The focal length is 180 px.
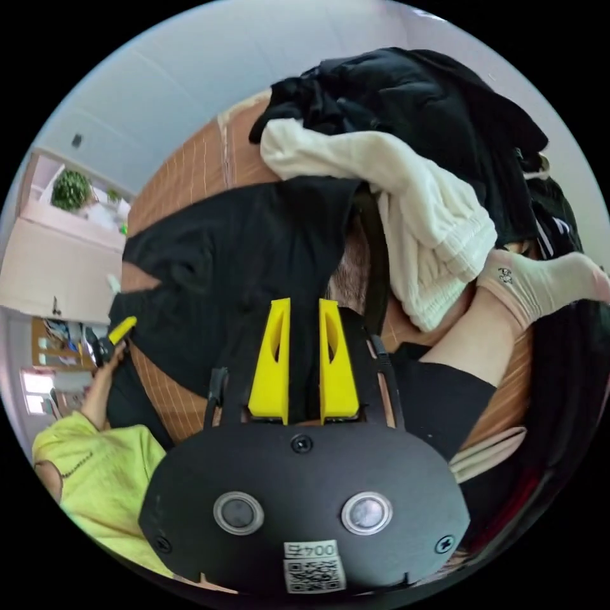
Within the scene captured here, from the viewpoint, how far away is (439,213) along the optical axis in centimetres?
13.3

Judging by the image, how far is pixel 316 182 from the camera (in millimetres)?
207

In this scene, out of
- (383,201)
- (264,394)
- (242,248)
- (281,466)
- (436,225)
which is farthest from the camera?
(242,248)

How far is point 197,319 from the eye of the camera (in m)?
0.294

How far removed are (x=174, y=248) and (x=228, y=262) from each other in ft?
0.685

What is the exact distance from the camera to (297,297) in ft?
0.781

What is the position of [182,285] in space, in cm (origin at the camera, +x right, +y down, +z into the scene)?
(-25.9, -5.4, 30.9)

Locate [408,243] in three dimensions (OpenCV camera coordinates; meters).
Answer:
(0.114, -0.077, 0.175)

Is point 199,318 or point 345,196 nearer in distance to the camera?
point 345,196

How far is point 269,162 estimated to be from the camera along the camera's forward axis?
0.851 ft

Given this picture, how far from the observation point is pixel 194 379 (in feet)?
0.984

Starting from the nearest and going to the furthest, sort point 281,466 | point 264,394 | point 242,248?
1. point 281,466
2. point 264,394
3. point 242,248

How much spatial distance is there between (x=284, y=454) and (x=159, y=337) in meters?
0.471

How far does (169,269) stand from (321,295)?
363mm

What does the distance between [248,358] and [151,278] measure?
506 mm

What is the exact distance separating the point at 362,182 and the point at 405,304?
171 millimetres

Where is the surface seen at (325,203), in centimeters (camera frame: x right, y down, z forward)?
(2.3, -14.2, 20.9)

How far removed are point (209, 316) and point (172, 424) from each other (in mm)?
371

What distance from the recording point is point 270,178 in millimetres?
292

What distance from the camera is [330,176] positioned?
0.690ft

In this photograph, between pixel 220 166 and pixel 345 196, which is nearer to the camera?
pixel 345 196

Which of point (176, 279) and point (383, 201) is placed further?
point (176, 279)

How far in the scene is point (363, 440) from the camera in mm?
44
